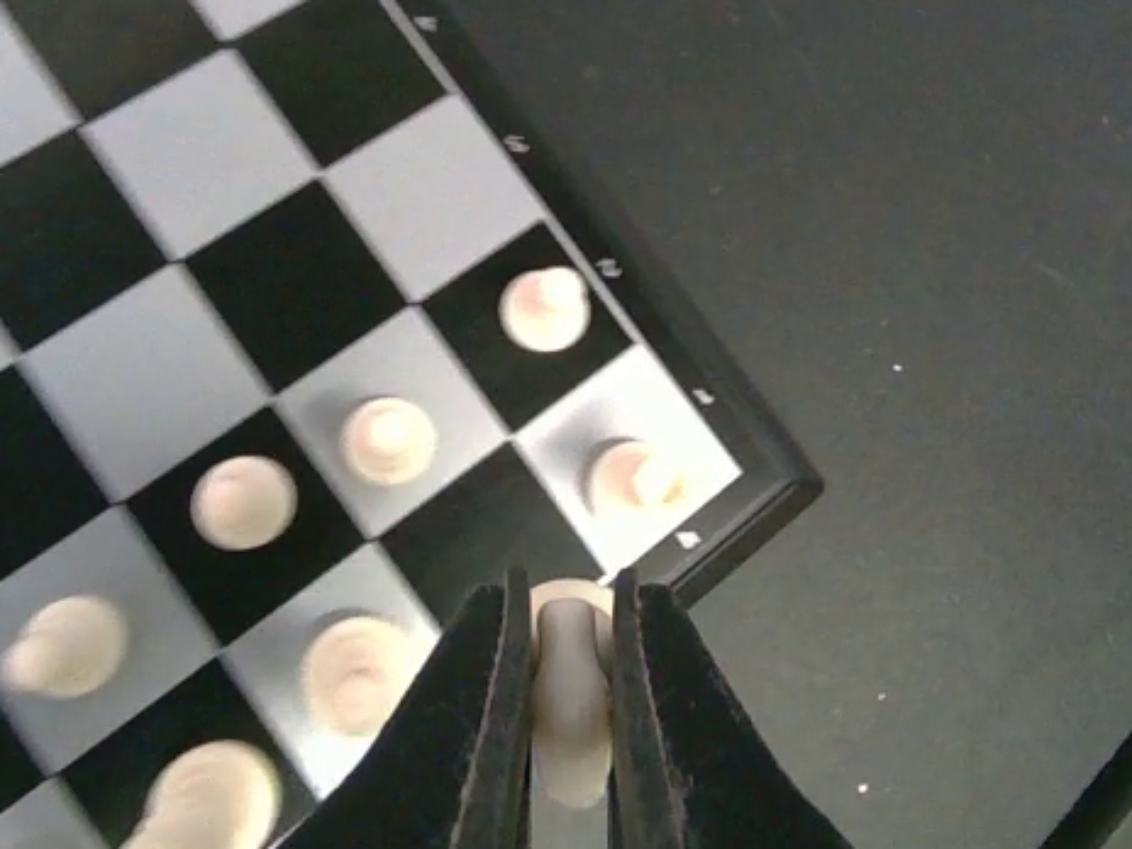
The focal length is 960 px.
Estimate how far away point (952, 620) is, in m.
0.207
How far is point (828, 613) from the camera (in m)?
0.202
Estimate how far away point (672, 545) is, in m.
0.183
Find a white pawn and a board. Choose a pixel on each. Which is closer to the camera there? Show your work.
White pawn: at (69, 647), depth ≈ 15.9 cm
Board: at (162, 184), depth ≈ 18.0 cm
Comparison: 15.9 < 18.0
Answer: white pawn
